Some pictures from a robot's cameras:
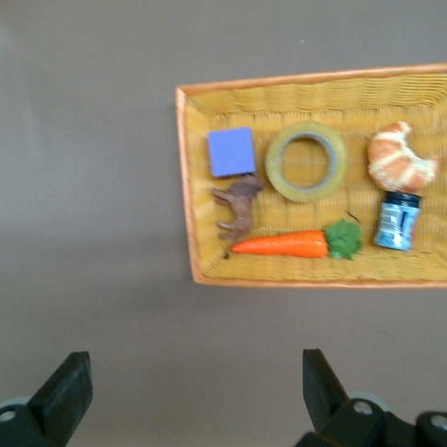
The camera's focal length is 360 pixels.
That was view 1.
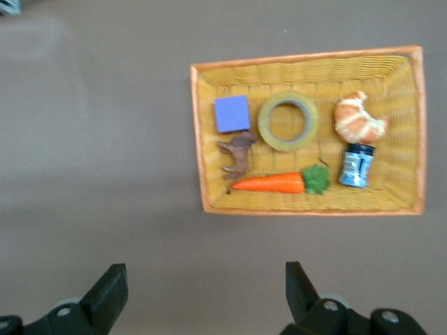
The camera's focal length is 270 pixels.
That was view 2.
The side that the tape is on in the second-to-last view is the right.
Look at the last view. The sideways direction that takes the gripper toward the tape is right.
